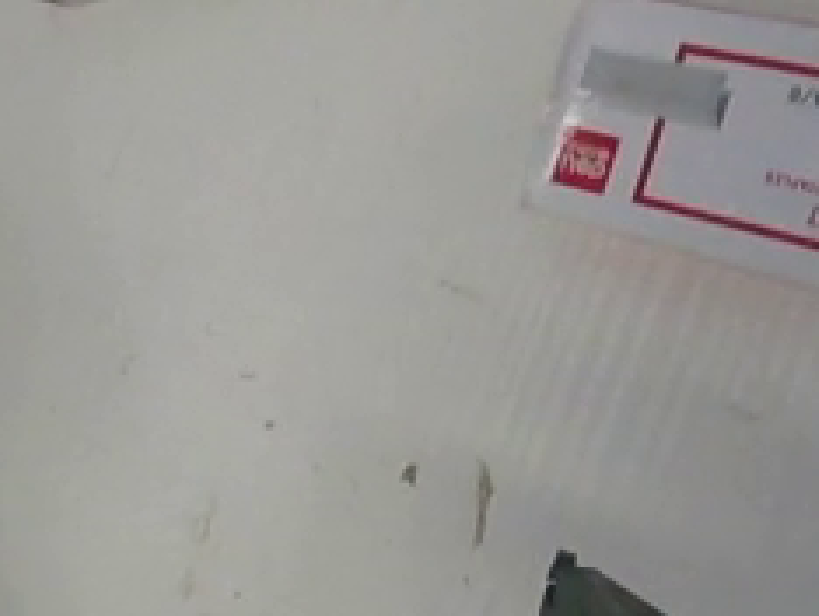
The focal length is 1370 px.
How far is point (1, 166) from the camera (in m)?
0.338
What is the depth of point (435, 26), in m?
0.264
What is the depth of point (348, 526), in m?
0.272
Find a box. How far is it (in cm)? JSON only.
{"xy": [785, 148], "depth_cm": 21.1}
